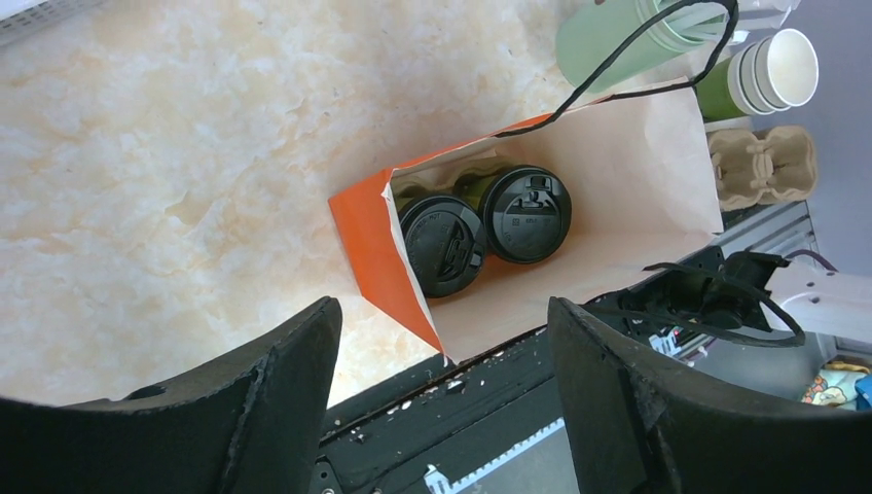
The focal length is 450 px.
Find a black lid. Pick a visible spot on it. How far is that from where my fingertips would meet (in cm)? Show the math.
Where the fingertips would meet: at (443, 305), depth ≈ 14.9 cm
Black lid: at (440, 223), depth ≈ 36.4 cm
Ahead = object depth - fingertip depth = 36.4 - 14.9 = 21.5 cm
Right of the fingertips ≈ -0.2 cm
Down from the fingertips ≈ -3.8 cm
Distance = √(ahead² + right² + down²) = √(21.5² + (-0.2)² + (-3.8)²) = 21.8 cm
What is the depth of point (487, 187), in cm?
39.1
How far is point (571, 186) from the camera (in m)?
0.418
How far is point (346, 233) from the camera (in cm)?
44.7
